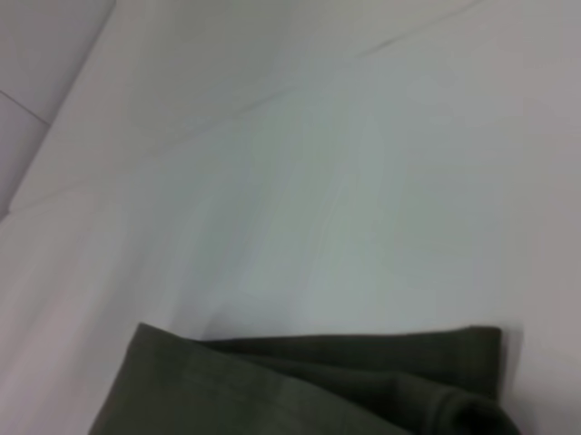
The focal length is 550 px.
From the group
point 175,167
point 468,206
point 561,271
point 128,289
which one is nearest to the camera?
point 561,271

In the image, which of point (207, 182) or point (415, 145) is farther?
point (207, 182)

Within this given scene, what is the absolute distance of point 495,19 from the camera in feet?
1.17

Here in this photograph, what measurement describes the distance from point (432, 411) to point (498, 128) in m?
0.16

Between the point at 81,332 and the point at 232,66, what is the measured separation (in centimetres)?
30.9

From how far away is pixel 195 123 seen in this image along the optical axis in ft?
1.90

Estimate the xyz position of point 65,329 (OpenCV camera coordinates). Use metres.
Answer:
(-0.217, 0.103, 0.523)

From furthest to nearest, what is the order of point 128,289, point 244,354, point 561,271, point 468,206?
point 128,289
point 244,354
point 468,206
point 561,271

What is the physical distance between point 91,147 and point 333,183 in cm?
49.8

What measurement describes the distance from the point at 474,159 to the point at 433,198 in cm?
3.1

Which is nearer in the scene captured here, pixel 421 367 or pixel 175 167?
pixel 421 367

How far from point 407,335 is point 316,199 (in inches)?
5.26

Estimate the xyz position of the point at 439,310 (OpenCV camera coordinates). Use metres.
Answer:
(0.070, 0.044, 0.270)

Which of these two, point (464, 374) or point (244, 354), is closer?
point (464, 374)

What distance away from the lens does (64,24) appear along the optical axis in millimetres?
1014

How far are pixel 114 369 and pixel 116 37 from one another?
0.71 meters

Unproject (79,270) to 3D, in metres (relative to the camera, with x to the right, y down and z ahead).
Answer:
(-0.223, 0.052, 0.572)

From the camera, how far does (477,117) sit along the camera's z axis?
0.32 meters

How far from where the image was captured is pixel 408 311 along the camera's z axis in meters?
0.28

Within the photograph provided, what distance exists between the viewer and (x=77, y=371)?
0.47 meters

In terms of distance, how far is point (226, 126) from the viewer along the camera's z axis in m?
0.53

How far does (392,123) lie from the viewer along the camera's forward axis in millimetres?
368

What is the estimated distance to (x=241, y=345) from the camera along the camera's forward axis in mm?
348
